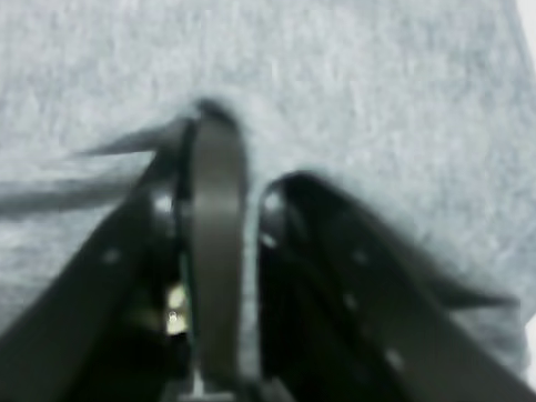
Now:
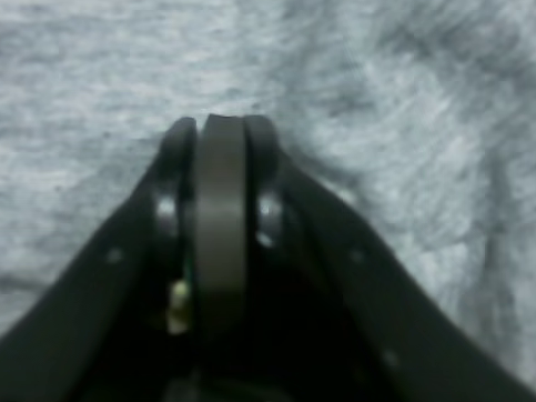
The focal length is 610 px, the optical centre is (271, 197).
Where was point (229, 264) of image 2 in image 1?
moved
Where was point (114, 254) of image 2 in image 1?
on the gripper
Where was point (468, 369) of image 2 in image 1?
on the gripper
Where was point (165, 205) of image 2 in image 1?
on the gripper
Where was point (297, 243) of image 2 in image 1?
on the gripper
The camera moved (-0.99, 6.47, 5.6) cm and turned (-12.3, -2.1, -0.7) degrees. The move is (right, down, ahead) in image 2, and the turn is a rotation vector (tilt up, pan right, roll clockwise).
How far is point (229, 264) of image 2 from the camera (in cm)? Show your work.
Same point in image 1: it moved, so can't triangulate
Depth by eye ≈ 9.3 cm
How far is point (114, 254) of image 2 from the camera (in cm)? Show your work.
Same point in image 1: it moves with the camera, so can't triangulate
Depth by eye ≈ 8.5 cm
